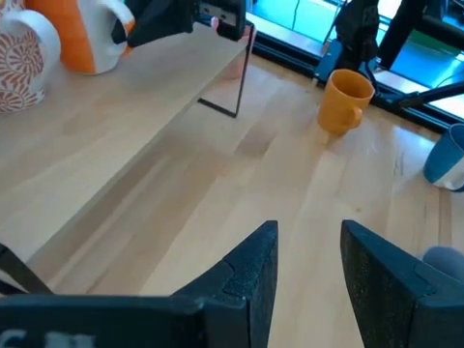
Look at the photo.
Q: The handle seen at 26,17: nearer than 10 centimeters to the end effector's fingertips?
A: no
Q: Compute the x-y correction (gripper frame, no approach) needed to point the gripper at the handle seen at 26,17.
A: 21.6 centimeters left; 9.1 centimeters up
